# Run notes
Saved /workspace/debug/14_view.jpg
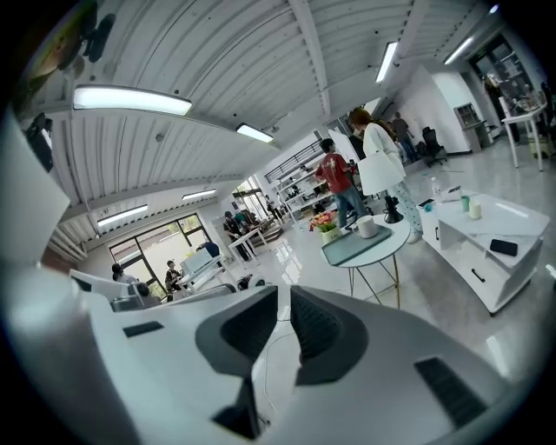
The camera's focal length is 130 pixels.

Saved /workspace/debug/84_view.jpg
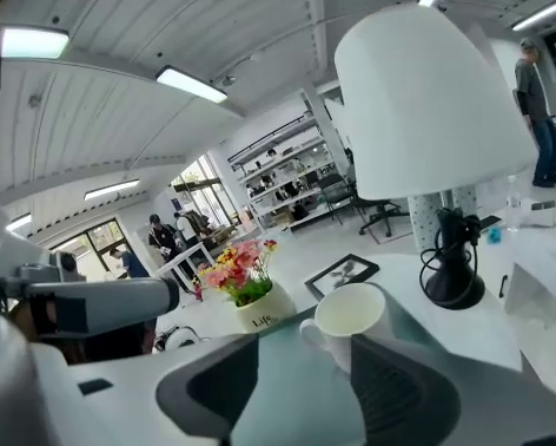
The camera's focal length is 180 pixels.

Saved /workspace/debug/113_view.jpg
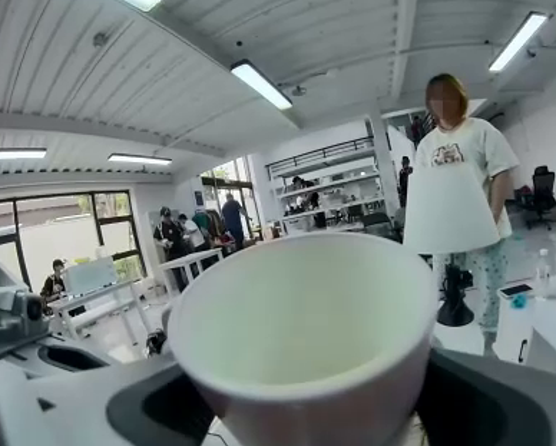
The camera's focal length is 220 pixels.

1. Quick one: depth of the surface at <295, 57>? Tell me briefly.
I'd say 2.35 m.
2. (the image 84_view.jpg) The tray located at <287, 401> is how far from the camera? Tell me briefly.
Maybe 0.17 m.
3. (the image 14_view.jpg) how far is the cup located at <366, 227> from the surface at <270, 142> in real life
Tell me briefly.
Somewhere around 3.90 m.
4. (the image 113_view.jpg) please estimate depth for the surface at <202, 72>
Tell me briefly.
2.31 m, roughly.
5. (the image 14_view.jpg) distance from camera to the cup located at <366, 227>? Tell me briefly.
Maybe 0.57 m.
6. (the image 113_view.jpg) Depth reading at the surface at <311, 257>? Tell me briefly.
Depth: 0.09 m.
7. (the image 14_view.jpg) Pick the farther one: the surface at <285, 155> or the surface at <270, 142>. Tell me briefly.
Probably the surface at <285, 155>.
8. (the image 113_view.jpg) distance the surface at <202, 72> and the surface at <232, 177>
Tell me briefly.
~2.76 m
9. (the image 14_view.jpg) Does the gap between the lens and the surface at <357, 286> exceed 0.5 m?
Yes.
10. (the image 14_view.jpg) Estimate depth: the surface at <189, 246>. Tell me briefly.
Approximately 4.17 m.
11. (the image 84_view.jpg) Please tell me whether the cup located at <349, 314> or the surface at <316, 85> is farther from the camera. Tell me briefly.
It's the surface at <316, 85>.
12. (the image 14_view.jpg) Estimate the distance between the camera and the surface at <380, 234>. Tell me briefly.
0.54 m, roughly.
